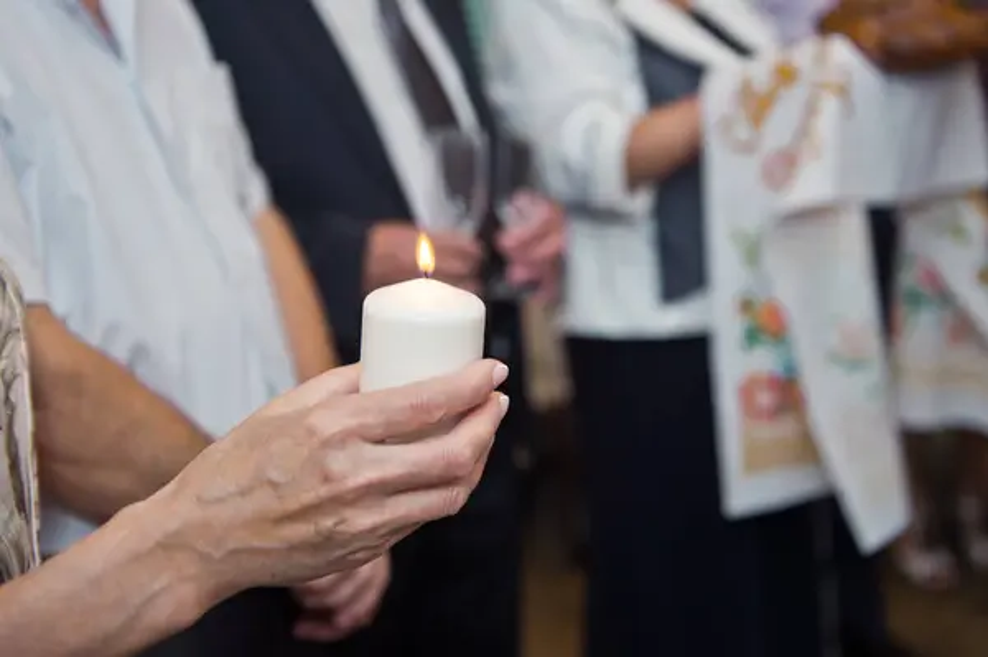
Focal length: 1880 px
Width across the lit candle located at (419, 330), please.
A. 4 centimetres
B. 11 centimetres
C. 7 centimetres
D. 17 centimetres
C
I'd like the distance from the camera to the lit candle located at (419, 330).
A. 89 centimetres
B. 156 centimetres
A
